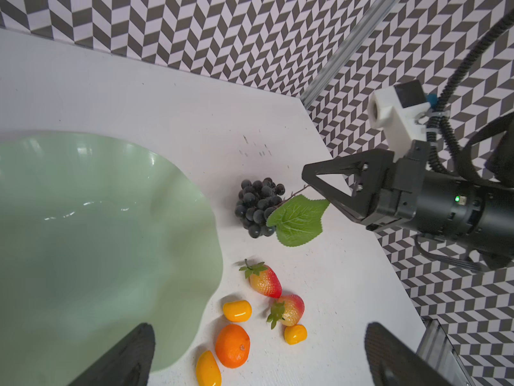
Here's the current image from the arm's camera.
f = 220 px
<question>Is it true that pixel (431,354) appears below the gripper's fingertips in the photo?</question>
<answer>yes</answer>
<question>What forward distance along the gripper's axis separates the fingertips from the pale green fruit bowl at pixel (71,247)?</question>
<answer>11.0 cm</answer>
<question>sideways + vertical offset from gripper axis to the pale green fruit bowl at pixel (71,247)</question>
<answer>17.3 cm left and 4.5 cm down</answer>
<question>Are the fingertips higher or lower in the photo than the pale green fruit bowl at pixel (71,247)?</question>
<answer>lower</answer>
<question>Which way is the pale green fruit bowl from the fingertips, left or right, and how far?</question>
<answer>17.3 cm left</answer>
